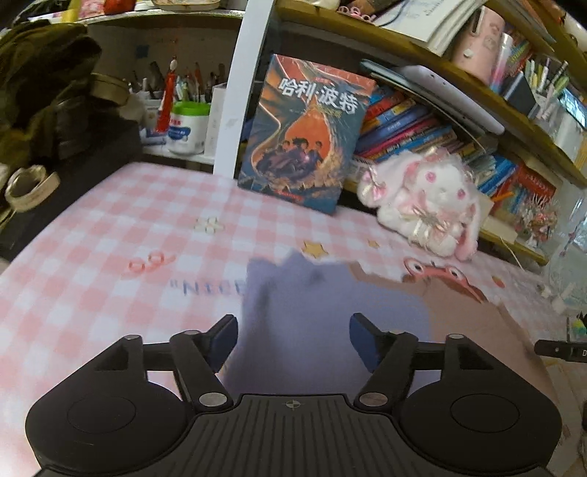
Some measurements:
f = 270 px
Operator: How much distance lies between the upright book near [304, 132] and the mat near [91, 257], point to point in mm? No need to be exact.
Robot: 340 millimetres
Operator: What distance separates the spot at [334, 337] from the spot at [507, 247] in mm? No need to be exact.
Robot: 583 millimetres
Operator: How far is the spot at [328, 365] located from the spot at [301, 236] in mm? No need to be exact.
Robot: 206 millimetres
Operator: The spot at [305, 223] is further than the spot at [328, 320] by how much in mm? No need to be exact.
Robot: 167 millimetres
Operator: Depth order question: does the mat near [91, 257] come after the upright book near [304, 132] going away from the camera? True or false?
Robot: false
